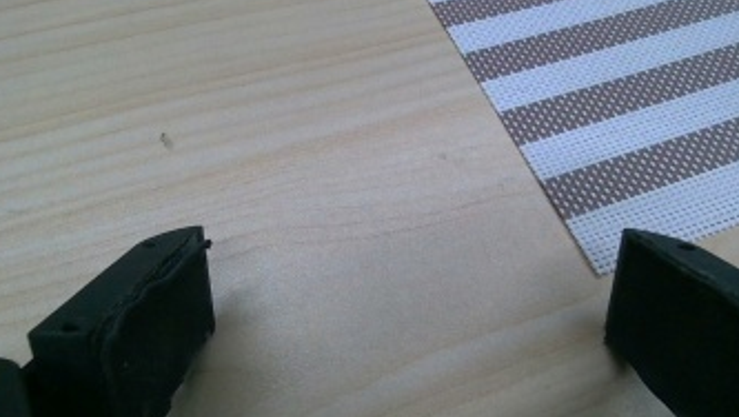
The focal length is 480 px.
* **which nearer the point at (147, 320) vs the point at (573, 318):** point at (147, 320)
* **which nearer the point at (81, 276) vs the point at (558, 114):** point at (81, 276)
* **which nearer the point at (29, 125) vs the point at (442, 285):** point at (442, 285)
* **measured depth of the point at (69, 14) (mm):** 149
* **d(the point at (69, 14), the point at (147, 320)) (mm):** 124
